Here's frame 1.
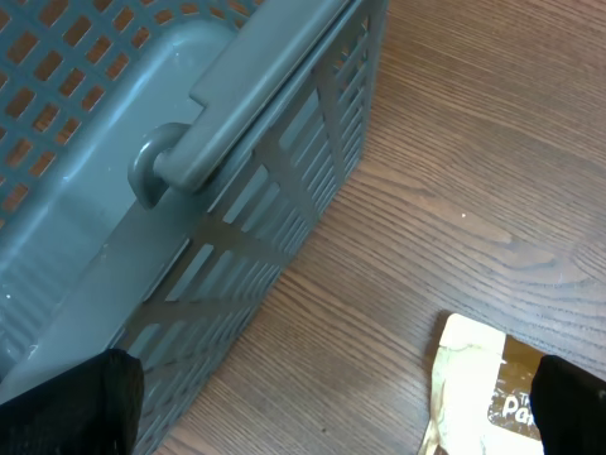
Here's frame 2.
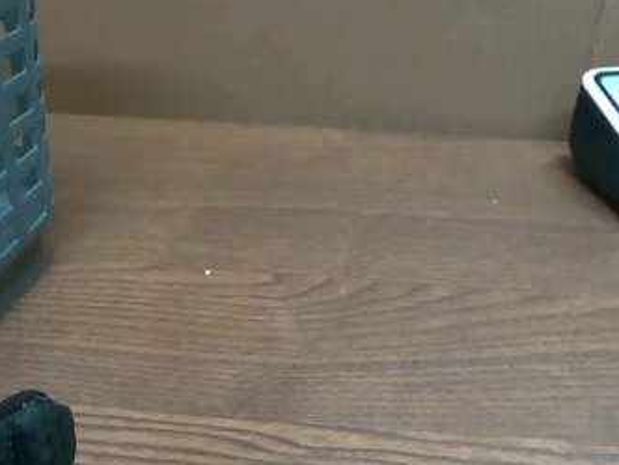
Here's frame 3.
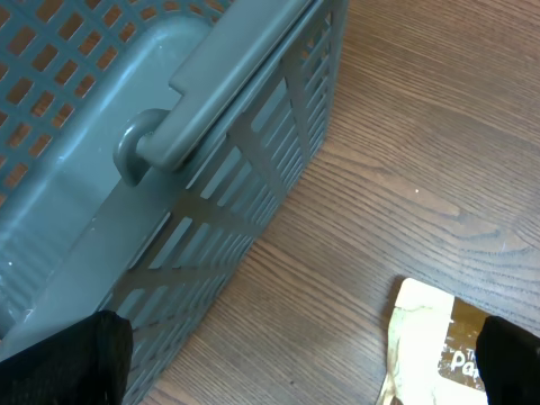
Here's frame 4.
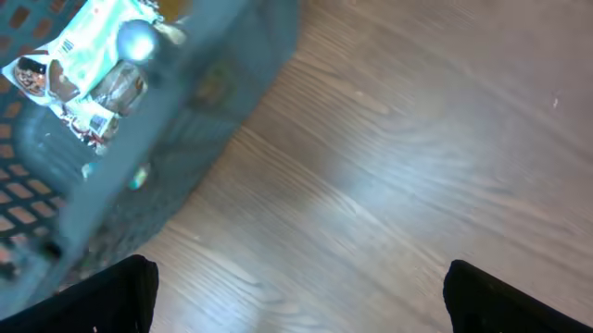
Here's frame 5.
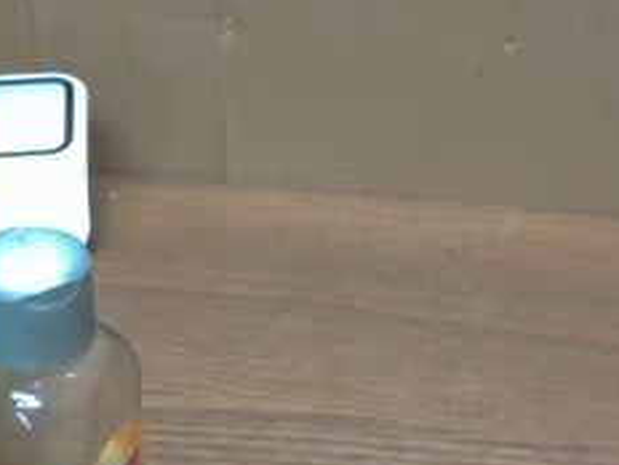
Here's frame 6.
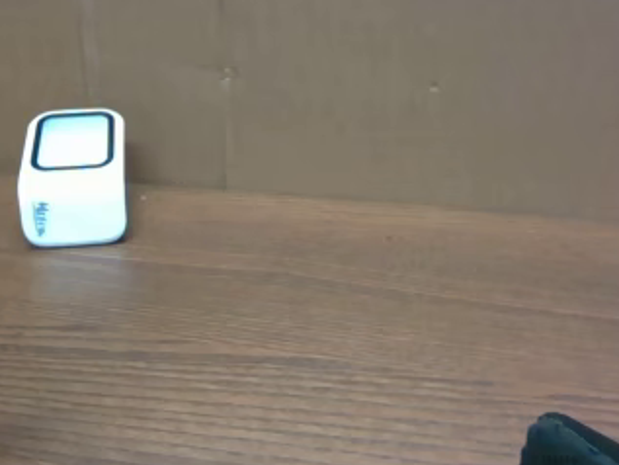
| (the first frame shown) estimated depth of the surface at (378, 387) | 0.333 metres |
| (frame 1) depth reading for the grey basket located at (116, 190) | 0.389 metres |
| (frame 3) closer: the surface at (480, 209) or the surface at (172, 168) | the surface at (172, 168) |
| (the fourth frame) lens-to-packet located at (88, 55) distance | 0.320 metres |
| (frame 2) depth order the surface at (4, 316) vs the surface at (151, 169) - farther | the surface at (151, 169) |
